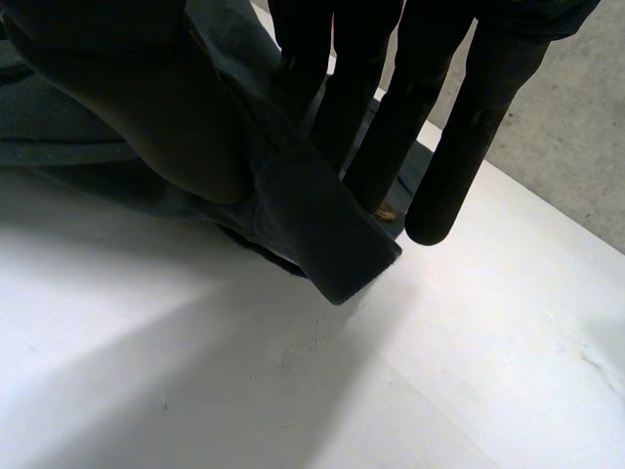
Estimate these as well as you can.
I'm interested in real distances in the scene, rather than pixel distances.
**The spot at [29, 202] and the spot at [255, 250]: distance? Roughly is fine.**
It comes to 11 cm.

